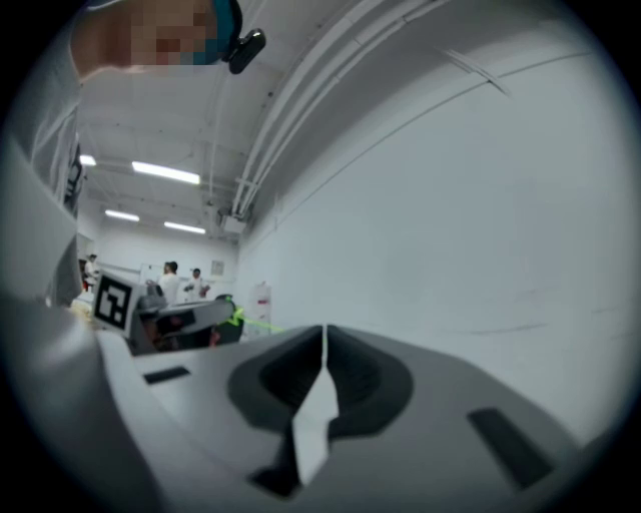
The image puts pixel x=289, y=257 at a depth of 1.58 m.
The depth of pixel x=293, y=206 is 1.69 m.
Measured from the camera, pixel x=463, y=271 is 0.42 m away.
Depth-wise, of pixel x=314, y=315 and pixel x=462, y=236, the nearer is pixel x=462, y=236.
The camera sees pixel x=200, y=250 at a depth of 5.00 m.
